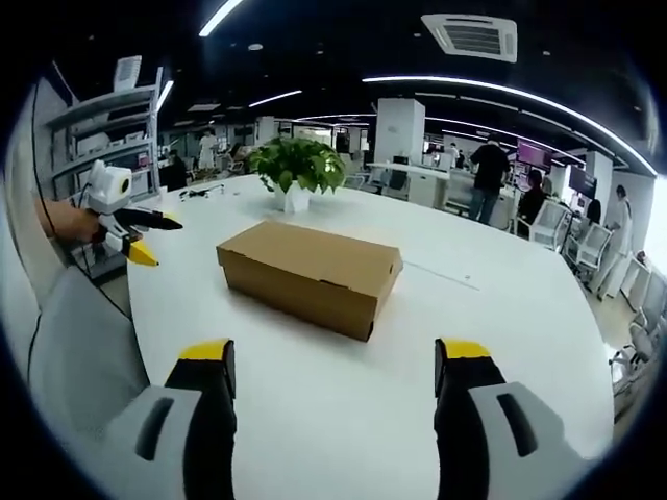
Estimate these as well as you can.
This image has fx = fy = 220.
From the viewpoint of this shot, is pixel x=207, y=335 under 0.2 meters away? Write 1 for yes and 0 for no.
0

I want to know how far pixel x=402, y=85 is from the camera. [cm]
384.3 centimeters.

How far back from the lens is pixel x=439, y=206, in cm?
295.4 centimeters.

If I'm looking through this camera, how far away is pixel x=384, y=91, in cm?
434.1 centimeters.

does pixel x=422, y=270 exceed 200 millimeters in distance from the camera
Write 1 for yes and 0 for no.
1

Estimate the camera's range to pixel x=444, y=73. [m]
2.566 meters.

